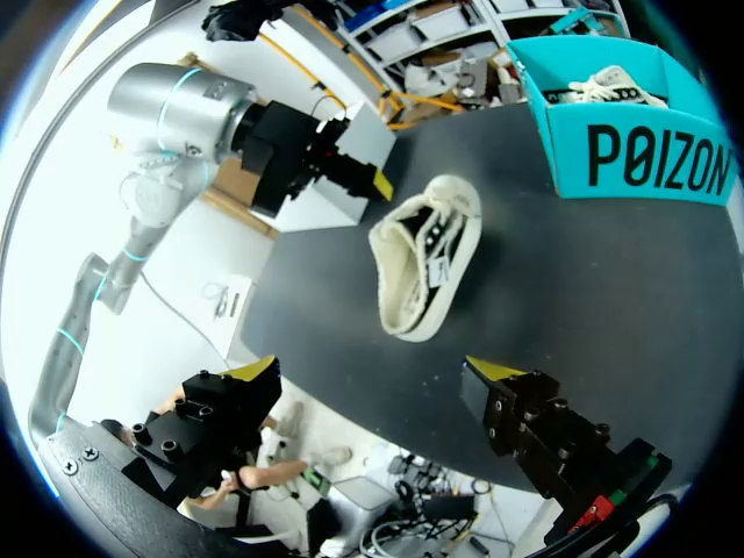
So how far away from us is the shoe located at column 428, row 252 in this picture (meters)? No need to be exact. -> 0.28 m
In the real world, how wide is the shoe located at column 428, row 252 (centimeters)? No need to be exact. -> 14 cm
